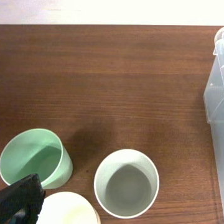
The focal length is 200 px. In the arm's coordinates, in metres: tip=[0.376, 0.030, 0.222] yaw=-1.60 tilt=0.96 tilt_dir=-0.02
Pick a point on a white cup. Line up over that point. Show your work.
White cup: at (126, 182)
Where the gripper would land: (140, 208)
Error right in the image ≈ -0.023 m
Error up in the image ≈ 0.040 m
Image right, in the arm's axes = (cos(yaw), sin(yaw)) = (cos(-1.60), sin(-1.60)) = (-0.029, -1.000)
Image up, in the arm's axes = (-sin(yaw), cos(yaw)) = (1.000, -0.029)
Move = error right × image right + error up × image up = -0.023 × (-0.029, -1.000) + 0.040 × (1.000, -0.029) = (0.041, 0.022) m
Goal = tip + move = (0.376, 0.030) + (0.041, 0.022) = (0.417, 0.052) m
Length of the move = √(0.041² + 0.022²) = 0.047 m
Lined up before the move (within 0.02 m)? 0.047 ≥ 0.02, so no
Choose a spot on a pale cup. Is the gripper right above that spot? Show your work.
Pale cup: at (69, 210)
Where the gripper would land: (140, 208)
Error right in the image ≈ -0.101 m
Error up in the image ≈ -0.002 m
Image right, in the arm's axes = (cos(yaw), sin(yaw)) = (cos(-1.60), sin(-1.60)) = (-0.029, -1.000)
Image up, in the arm's axes = (-sin(yaw), cos(yaw)) = (1.000, -0.029)
Move = error right × image right + error up × image up = -0.101 × (-0.029, -1.000) + (-0.002) × (1.000, -0.029) = (0.001, 0.101) m
Goal = tip + move = (0.376, 0.030) + (0.001, 0.101) = (0.377, 0.131) m
Length of the move = √(0.001² + 0.101²) = 0.101 m
Lined up (within 0.02 m)? 0.101 ≥ 0.02, so no
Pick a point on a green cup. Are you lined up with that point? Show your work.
Green cup: at (35, 158)
Where the gripper would land: (140, 208)
Error right in the image ≈ -0.166 m
Error up in the image ≈ 0.071 m
Image right, in the arm's axes = (cos(yaw), sin(yaw)) = (cos(-1.60), sin(-1.60)) = (-0.029, -1.000)
Image up, in the arm's axes = (-sin(yaw), cos(yaw)) = (1.000, -0.029)
Move = error right × image right + error up × image up = -0.166 × (-0.029, -1.000) + 0.071 × (1.000, -0.029) = (0.076, 0.164) m
Goal = tip + move = (0.376, 0.030) + (0.076, 0.164) = (0.452, 0.194) m
Length of the move = √(0.076² + 0.164²) = 0.181 m
Lined up (within 0.02 m)? 0.181 ≥ 0.02, so no
